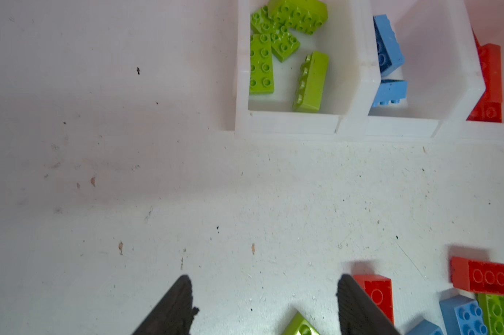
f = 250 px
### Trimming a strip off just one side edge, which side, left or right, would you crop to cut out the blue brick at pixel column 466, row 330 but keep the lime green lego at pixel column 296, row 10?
right

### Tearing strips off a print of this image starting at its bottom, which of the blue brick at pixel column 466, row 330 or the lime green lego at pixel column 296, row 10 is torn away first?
the blue brick

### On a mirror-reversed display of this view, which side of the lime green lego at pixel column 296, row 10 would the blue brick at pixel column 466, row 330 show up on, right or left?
left

